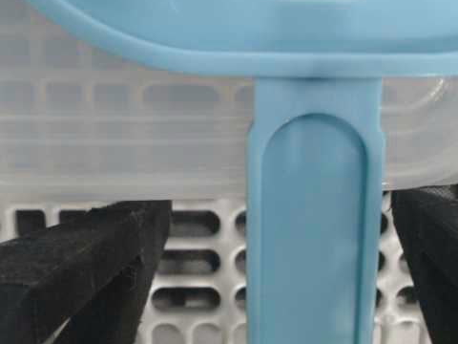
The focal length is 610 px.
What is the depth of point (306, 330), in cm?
11.9
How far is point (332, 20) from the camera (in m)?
0.107
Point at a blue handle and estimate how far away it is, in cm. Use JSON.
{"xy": [315, 274], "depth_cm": 11.6}
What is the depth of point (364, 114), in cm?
10.7
